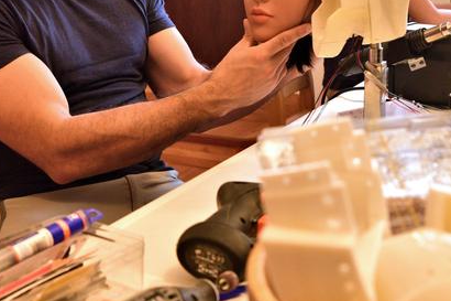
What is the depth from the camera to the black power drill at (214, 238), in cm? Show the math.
Edge pixels: (242, 181), (212, 282)
Real span parallel to the image plane ≈ 10.9 cm
Span in pixels = √((242 − 212)² + (282 − 181)²) = 105 px
Focal length ≈ 780 px
Distance from the camera = focal length × real span / span in pixels = 780 × 10.9 / 105 = 81.0 cm
